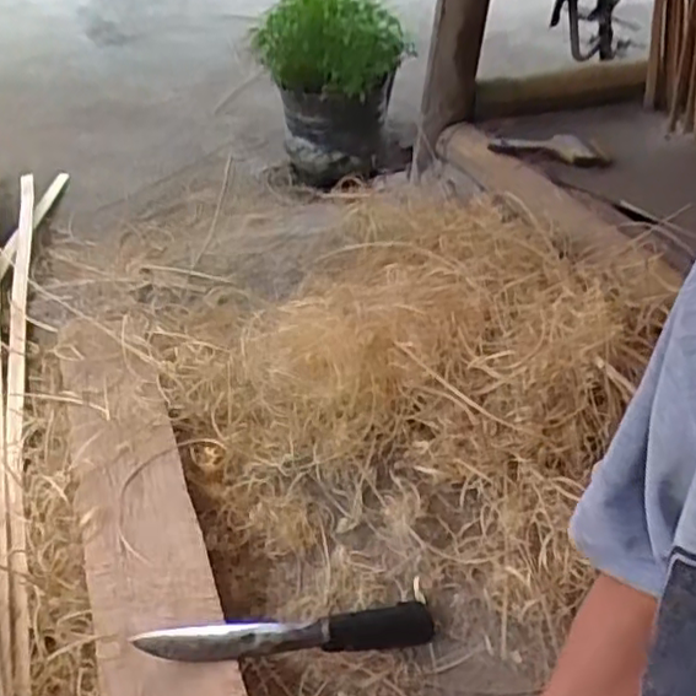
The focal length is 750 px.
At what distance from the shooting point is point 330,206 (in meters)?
1.506

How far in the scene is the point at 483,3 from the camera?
1251 millimetres

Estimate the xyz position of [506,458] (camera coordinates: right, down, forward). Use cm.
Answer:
(20.0, 14.0, 94.7)

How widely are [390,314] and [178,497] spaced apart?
14.04 inches

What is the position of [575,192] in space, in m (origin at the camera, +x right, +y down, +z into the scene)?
(0.370, -0.254, 1.222)

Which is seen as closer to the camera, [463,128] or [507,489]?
[507,489]

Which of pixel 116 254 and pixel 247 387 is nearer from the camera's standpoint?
pixel 247 387

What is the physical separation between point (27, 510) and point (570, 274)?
78.6 cm

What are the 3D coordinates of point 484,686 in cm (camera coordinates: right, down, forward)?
(14.5, 36.0, 79.4)

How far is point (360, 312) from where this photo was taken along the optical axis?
1.022 metres

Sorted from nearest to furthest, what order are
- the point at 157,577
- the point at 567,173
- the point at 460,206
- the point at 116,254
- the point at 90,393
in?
the point at 157,577 → the point at 90,393 → the point at 460,206 → the point at 567,173 → the point at 116,254

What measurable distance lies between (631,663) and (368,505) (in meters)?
0.603

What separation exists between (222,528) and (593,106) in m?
1.107

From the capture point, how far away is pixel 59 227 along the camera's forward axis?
56.78 inches

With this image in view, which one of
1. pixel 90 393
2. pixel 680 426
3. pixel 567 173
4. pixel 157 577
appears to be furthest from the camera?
pixel 567 173

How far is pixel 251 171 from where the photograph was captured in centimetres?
168.6

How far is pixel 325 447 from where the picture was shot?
0.982m

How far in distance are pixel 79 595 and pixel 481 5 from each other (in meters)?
1.086

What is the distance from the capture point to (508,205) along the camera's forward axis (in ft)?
3.826

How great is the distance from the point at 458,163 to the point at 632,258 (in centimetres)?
39.5

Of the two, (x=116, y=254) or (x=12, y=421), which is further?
(x=116, y=254)

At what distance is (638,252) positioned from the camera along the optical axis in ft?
3.346

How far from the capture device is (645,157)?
4.414 feet
